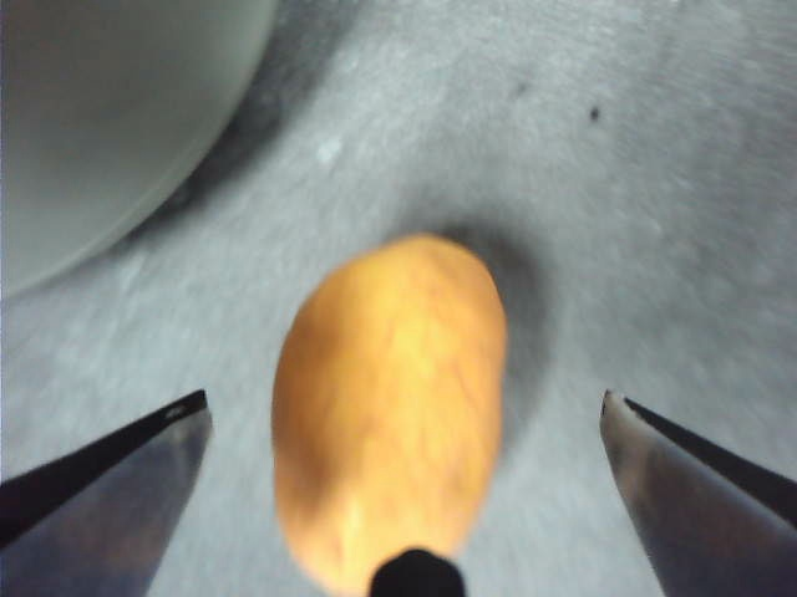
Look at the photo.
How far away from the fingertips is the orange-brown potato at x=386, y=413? It measures 11 millimeters.
